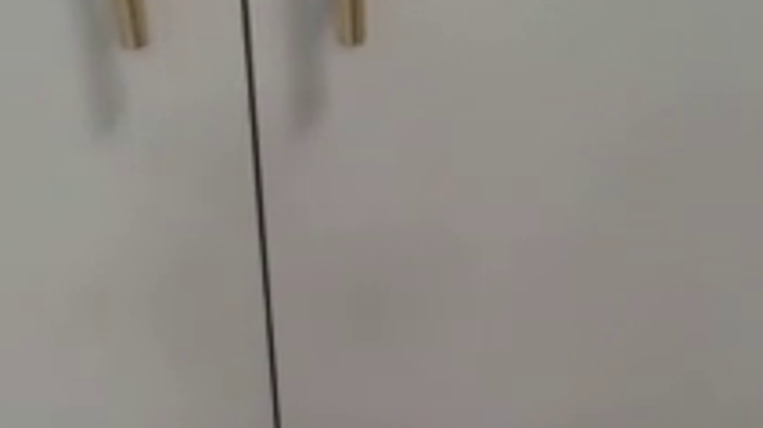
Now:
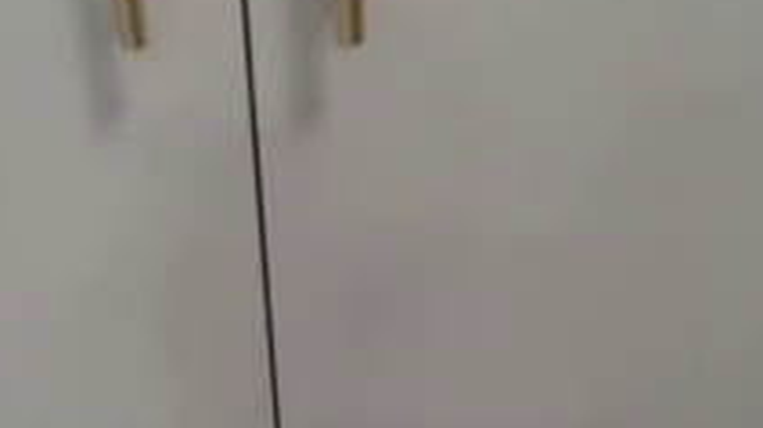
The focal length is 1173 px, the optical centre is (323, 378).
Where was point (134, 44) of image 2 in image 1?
[135, 45]
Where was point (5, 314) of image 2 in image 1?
[5, 316]
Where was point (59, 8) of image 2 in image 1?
[58, 10]
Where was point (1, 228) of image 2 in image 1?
[1, 229]
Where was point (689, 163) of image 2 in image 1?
[688, 164]
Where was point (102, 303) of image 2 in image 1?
[102, 305]
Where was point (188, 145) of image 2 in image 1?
[188, 147]
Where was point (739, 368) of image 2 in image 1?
[739, 369]
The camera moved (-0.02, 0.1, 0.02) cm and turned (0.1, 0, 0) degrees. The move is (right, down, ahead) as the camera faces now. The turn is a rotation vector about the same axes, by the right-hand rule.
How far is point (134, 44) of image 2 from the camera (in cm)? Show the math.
Same point in image 1: (135, 45)
Lens distortion: small
Without the rotation = (135, 45) rotated by (-0.1, 0, 0) degrees = (135, 47)
Disparity in y = 47 - 44 = 3 px, too small to triangulate
Estimated depth ≈ 42.5 cm
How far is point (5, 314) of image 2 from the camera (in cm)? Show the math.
Same point in image 1: (5, 316)
Lens distortion: small
Without the rotation = (5, 316) rotated by (-0.1, 0, 0) degrees = (5, 318)
Disparity in y = 318 - 314 = 4 px, too small to triangulate
Estimated depth ≈ 53.4 cm
